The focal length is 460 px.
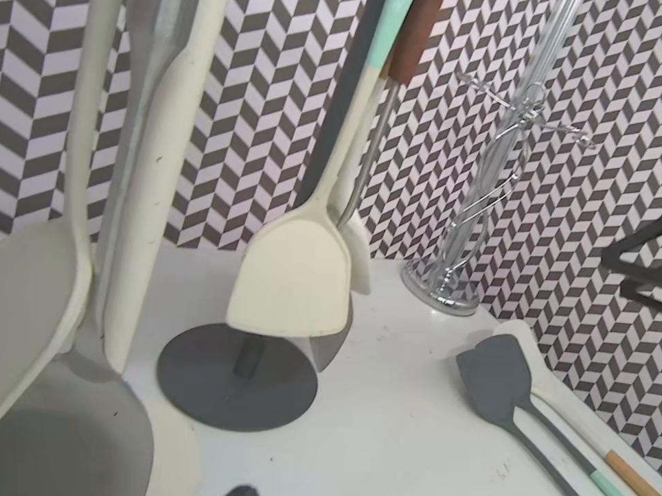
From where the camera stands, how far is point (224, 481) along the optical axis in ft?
1.284

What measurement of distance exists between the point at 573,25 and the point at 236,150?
0.629 m

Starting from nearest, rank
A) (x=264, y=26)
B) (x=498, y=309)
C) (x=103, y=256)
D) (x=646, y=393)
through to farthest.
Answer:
1. (x=103, y=256)
2. (x=264, y=26)
3. (x=646, y=393)
4. (x=498, y=309)

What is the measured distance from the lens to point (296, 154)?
2.198 ft

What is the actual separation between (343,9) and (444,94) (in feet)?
0.749

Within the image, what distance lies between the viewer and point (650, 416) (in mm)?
632

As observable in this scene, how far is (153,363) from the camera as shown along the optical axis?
0.475 meters

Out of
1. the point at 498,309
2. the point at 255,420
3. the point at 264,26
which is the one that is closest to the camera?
the point at 255,420

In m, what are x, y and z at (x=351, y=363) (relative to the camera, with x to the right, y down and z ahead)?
(0.029, 0.128, 0.556)

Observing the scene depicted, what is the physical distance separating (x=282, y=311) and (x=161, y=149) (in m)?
0.176

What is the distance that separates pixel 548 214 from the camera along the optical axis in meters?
0.789

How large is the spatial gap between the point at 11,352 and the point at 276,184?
17.30 inches

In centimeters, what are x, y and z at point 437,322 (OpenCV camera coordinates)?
(16.7, 11.0, 69.8)

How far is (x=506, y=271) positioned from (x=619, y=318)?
234 millimetres

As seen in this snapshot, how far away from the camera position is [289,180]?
0.688 metres

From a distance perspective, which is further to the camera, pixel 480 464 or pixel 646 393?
pixel 646 393

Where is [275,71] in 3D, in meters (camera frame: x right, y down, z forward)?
(-0.060, -0.200, 0.598)

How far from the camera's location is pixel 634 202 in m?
0.658

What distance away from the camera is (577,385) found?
72.9cm

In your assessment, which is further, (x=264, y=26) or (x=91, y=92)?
(x=264, y=26)

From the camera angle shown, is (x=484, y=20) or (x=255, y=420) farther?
(x=484, y=20)

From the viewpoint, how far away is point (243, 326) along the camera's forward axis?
0.386m

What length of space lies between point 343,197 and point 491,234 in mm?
565
